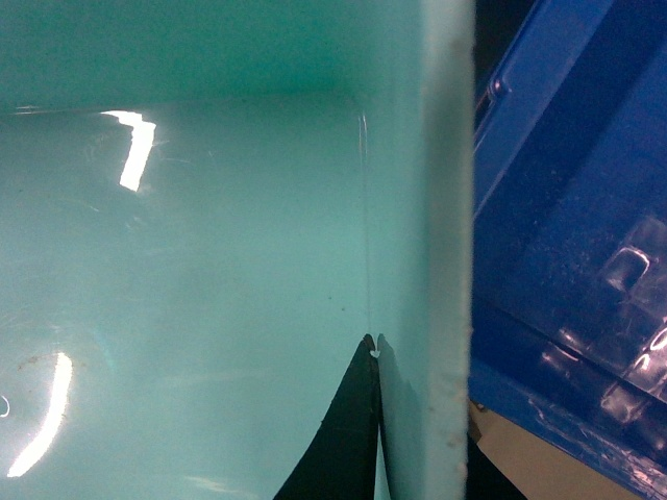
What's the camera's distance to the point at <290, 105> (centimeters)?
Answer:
Estimated at 12.9 centimeters.
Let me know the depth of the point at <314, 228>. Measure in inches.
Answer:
It's roughly 5.3 inches from the lens.
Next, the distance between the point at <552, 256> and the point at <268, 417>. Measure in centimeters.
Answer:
~26.7 centimeters
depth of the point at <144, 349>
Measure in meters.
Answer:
It's about 0.146 meters away.
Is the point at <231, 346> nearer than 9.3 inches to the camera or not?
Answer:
Yes.
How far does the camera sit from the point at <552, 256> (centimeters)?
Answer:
About 32.3 centimeters from the camera.
